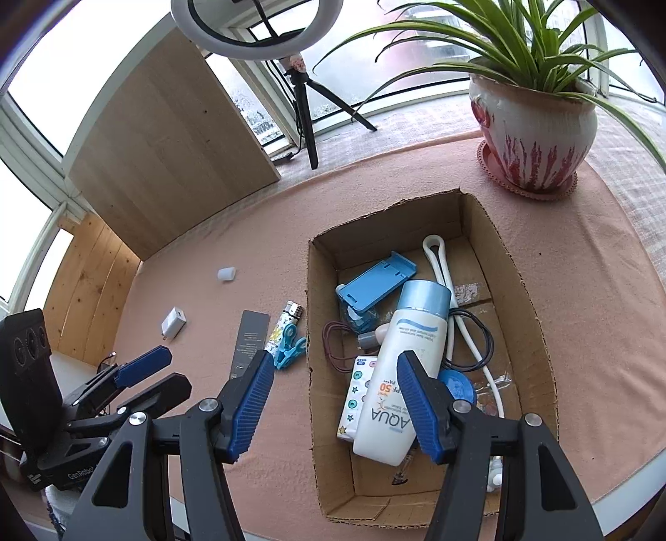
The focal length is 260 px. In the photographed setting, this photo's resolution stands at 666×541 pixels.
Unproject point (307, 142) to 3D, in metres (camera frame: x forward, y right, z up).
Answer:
(0.406, -0.047, 0.263)

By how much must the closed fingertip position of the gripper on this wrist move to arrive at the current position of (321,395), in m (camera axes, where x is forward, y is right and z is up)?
(0.064, -0.011, -0.049)

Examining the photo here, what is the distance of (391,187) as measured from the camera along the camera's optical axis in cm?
33.4

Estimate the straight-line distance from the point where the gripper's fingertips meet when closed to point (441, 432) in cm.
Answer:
7.2

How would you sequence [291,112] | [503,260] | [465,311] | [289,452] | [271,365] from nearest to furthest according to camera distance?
[271,365]
[503,260]
[465,311]
[289,452]
[291,112]

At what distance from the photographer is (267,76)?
1.197ft

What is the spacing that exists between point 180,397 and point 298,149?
53.6cm

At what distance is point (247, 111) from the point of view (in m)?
0.463

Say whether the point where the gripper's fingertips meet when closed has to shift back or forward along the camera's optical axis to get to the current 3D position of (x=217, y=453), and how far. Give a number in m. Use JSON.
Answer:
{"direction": "back", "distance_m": 0.071}

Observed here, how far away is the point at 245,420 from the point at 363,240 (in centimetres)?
21.8

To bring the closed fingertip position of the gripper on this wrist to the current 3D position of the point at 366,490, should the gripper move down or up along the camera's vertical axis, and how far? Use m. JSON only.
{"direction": "down", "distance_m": 0.143}

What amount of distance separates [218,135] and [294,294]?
0.353m

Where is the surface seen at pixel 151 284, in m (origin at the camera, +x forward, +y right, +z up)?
(0.544, -0.473, 0.012)

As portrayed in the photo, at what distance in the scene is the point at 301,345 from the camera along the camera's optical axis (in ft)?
0.866

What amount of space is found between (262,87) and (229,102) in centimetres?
8.2

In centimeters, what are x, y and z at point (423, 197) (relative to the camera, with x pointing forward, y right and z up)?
(21.8, 8.3, 8.5)

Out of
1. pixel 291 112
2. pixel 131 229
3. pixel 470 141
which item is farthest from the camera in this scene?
pixel 131 229

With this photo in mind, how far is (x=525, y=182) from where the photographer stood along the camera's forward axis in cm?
22.3

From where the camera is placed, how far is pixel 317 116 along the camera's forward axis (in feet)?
1.609

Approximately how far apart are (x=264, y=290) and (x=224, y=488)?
31.0cm

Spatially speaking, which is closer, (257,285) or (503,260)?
(503,260)

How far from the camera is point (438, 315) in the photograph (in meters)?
0.182

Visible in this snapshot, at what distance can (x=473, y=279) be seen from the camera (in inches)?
8.81

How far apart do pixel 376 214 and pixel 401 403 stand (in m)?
0.168

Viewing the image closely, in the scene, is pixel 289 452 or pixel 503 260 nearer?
pixel 503 260

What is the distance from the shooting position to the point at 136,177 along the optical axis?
436 mm

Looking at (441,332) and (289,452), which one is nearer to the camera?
(441,332)
